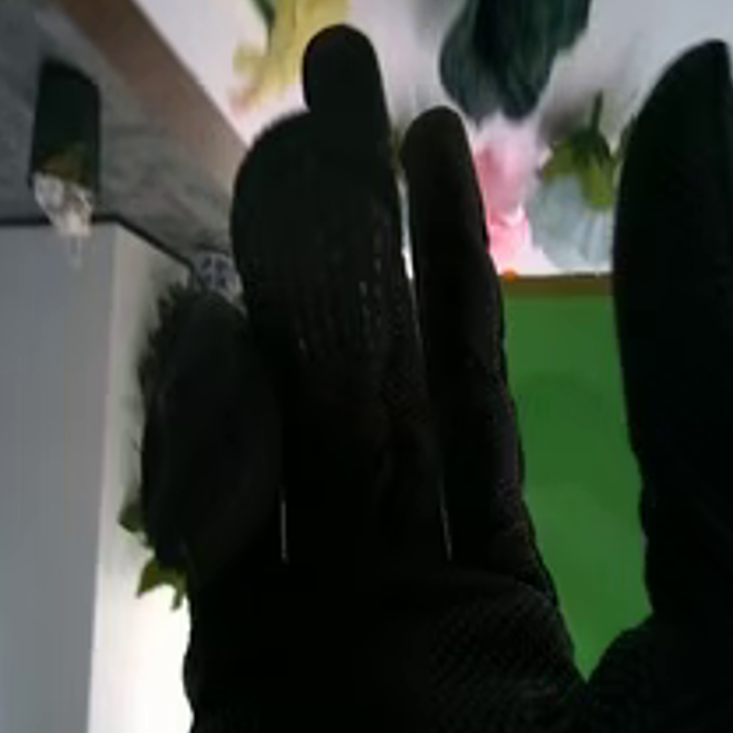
Q1. Which object, the spot at <146, 586> or the dark green bulky bloom, has more distance to the camera? Reply in plain English.
A1. Farther: the spot at <146, 586>

